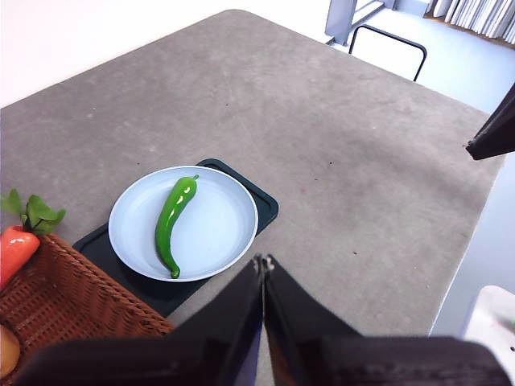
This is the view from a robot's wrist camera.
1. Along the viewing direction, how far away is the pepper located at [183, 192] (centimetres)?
Approx. 55.0cm.
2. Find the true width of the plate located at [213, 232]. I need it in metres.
Approx. 0.204m.
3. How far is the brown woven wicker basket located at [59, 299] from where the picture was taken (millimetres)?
Approx. 435mm.
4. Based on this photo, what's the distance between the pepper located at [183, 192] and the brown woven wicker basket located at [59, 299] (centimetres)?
Approx. 20.9cm.
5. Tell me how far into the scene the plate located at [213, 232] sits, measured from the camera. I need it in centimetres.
Approx. 52.7cm.
